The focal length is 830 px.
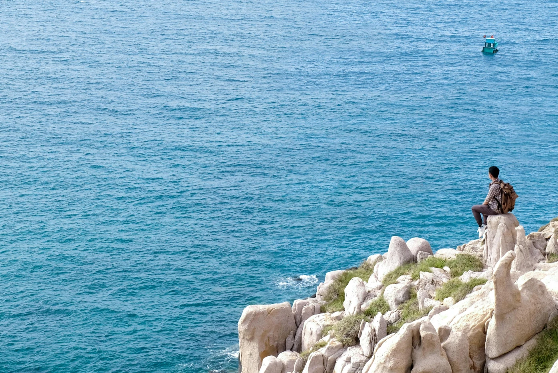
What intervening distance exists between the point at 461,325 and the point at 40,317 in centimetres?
5075

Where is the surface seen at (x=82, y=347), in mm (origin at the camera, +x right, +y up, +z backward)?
(-16674, -13585, -71899)

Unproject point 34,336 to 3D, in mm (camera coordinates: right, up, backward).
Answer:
(-21240, -13014, -74006)

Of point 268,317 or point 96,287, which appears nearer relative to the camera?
point 268,317

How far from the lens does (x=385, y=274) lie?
50.7 m

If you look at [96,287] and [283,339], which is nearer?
[283,339]

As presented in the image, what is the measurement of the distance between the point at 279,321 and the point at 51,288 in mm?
36782

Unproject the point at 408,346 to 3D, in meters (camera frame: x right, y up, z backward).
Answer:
(5.17, -6.38, -33.34)

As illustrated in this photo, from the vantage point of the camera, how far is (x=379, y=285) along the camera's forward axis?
1949 inches

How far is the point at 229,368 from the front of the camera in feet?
221

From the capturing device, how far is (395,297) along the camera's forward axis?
45.9 metres

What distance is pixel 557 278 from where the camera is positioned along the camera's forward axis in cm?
3872

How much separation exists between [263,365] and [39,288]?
39991mm

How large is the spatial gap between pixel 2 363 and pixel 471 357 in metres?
47.8

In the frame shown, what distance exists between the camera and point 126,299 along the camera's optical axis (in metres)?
78.8

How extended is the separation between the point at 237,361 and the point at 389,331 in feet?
91.1

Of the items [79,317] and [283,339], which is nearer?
[283,339]

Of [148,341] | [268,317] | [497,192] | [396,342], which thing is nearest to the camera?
[396,342]

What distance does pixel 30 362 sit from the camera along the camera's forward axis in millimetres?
70149

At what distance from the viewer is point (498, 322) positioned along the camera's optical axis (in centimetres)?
3412

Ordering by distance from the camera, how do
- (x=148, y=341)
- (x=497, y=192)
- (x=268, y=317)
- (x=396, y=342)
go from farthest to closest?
(x=148, y=341)
(x=268, y=317)
(x=497, y=192)
(x=396, y=342)

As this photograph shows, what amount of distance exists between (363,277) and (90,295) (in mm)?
34470

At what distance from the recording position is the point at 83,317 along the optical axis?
250 feet
